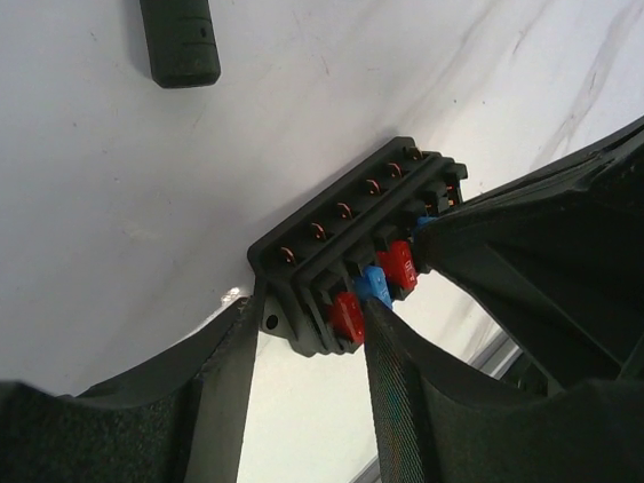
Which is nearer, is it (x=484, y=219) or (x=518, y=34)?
(x=484, y=219)

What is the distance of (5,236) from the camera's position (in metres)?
0.108

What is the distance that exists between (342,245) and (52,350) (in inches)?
3.69

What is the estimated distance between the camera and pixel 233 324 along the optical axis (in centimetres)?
11.5

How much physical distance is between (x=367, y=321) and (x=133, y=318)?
0.072m

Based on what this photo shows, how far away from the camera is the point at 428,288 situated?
0.244 m

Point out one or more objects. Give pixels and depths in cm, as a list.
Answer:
- dimpled black handle (179, 29): 11.7 cm

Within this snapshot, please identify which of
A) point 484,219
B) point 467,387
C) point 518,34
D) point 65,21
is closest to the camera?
point 467,387

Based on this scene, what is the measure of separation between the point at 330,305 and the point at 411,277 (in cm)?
3.5

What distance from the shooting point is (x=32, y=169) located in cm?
11.1

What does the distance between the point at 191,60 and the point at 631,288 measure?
126mm

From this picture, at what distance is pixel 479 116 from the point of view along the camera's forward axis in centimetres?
25.1

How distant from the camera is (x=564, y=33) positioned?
30.7 centimetres

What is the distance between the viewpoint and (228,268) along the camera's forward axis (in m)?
0.155

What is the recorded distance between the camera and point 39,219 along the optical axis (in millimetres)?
113

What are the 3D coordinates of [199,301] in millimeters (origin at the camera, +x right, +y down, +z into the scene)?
(-41, 20, 149)

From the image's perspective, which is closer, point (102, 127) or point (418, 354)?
point (418, 354)

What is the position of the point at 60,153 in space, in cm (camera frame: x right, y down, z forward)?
(-6.8, -2.3, 11.4)
